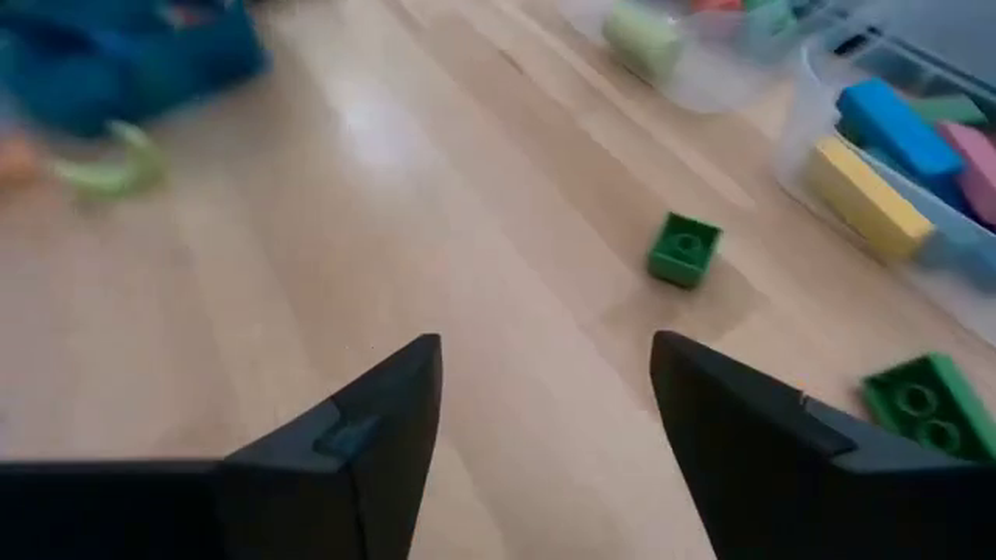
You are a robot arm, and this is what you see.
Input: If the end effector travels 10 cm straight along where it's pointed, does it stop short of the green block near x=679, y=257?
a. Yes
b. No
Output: a.
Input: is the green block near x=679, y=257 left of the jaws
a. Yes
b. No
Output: b.
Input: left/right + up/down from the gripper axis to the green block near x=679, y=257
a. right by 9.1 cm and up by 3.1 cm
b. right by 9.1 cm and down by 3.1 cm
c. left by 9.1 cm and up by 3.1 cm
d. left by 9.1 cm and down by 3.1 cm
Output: b.
